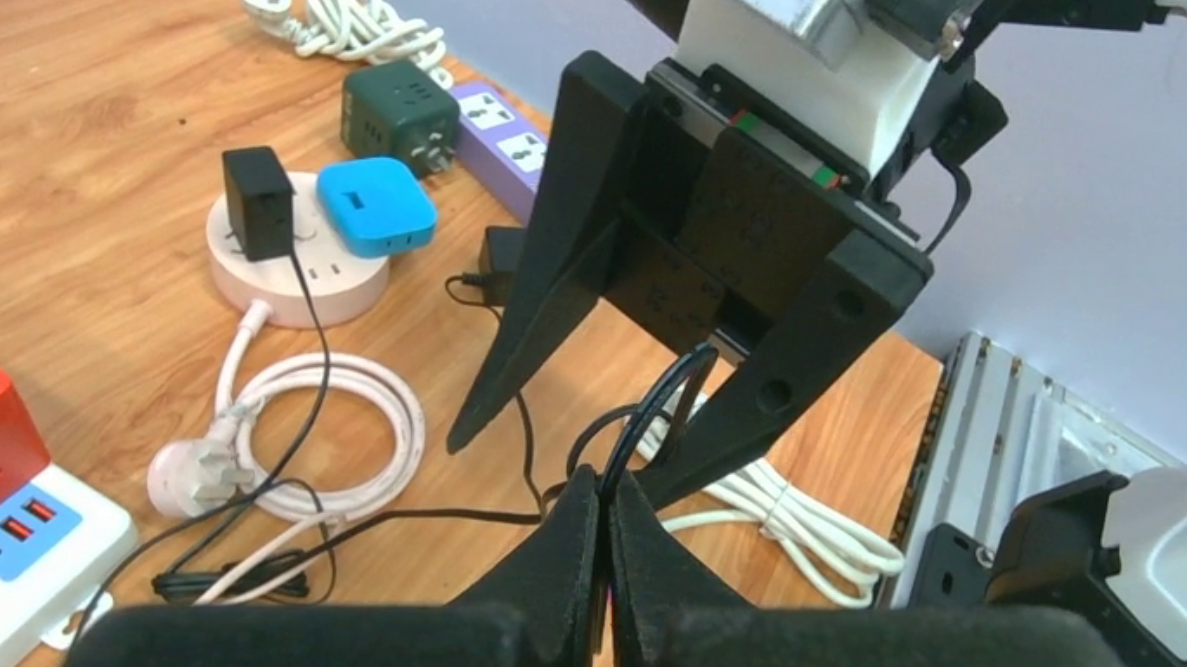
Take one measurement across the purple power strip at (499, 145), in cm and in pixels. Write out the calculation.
True size ≈ 5.6 cm
Opposite edges: (473, 172), (526, 120)
Size in the image = sqrt((526 - 473)^2 + (172 - 120)^2) = 74 px
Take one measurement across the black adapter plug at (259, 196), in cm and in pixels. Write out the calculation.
True size ≈ 5.8 cm
Opposite edges: (251, 148), (270, 259)
Size in the image = sqrt((270 - 251)^2 + (259 - 148)^2) = 113 px
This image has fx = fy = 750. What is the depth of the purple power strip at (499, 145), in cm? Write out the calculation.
Distance = focal length * true size / size in the image = 750 * 5.6 / 74 = 56.8 cm
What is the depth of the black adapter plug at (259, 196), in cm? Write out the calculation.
Distance = focal length * true size / size in the image = 750 * 5.8 / 113 = 38.5 cm
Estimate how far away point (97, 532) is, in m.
0.304
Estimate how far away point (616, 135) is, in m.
0.180
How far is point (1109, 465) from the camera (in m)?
0.573
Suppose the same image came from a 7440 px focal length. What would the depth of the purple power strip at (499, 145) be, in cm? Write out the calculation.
Distance = focal length * true size / size in the image = 7440 * 5.6 / 74 = 563.0 cm
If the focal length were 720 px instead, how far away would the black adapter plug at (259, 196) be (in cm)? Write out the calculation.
Distance = focal length * true size / size in the image = 720 * 5.8 / 113 = 37.0 cm
